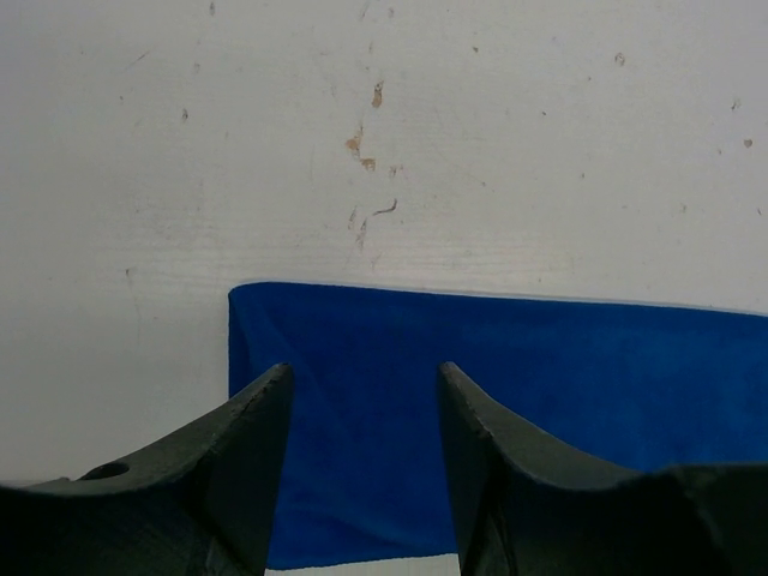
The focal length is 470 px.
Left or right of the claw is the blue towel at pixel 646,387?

right

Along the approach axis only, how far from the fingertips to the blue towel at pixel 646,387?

6.7 centimetres

